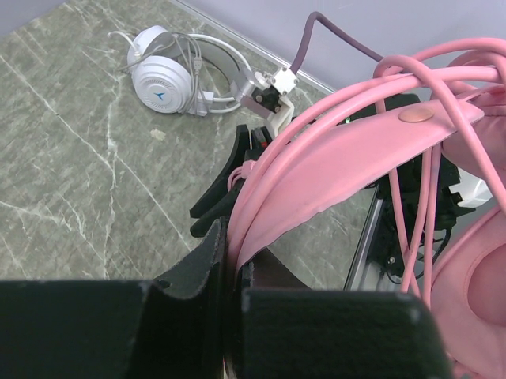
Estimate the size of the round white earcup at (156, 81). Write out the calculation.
Actual size ~ 8.9 cm
Opposite edges: (136, 67), (186, 101)
Size in the image = sqrt((186 - 136)**2 + (101 - 67)**2) = 60 px
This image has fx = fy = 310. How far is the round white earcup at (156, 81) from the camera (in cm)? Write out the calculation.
Distance = focal length * actual size / size in the image = 310 * 8.9 / 60 = 46.0 cm
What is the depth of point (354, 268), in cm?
50.7
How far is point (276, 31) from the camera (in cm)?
70.2
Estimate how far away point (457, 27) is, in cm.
54.6
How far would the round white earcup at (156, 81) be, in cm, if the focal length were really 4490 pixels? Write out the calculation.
Distance = focal length * actual size / size in the image = 4490 * 8.9 / 60 = 666.0 cm
